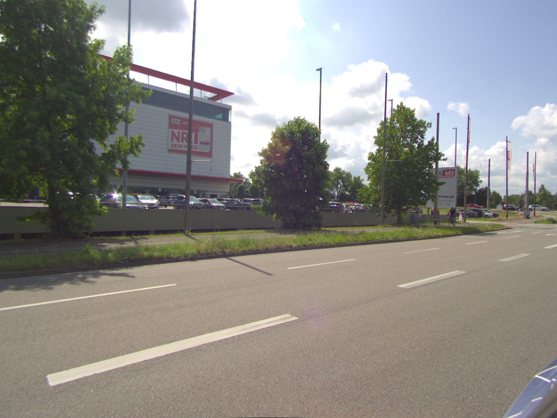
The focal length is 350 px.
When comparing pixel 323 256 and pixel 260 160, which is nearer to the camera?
pixel 323 256

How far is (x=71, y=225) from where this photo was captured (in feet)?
41.6

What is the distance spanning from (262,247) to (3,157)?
8477mm

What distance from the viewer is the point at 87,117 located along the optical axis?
12.7 metres

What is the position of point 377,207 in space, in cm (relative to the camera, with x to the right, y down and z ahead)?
(859, -13, 3036)

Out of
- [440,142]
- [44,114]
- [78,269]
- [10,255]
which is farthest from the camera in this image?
[440,142]

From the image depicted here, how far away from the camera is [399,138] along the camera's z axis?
101ft

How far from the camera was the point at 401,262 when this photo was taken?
10.0 metres

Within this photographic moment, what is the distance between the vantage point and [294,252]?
1220 centimetres

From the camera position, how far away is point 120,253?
30.0 feet

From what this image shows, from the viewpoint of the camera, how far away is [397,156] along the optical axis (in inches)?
1080

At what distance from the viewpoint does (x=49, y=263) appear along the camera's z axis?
796cm

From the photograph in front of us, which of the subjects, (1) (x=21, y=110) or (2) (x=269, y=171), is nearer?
(1) (x=21, y=110)

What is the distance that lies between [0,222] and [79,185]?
702 centimetres

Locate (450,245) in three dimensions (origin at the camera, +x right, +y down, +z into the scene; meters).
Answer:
(7.68, 1.54, 15.67)

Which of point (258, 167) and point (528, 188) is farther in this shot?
point (528, 188)

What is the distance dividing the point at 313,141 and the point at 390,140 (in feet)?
34.7

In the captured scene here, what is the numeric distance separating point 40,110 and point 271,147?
12319 millimetres

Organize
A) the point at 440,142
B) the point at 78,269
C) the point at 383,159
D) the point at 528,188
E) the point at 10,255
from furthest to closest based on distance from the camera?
the point at 528,188, the point at 440,142, the point at 383,159, the point at 10,255, the point at 78,269

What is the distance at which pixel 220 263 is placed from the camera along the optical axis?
9444mm

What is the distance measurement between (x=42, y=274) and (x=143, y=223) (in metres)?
13.3

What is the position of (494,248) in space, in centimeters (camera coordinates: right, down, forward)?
(879, 154, 1435)

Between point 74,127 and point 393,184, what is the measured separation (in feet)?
77.4
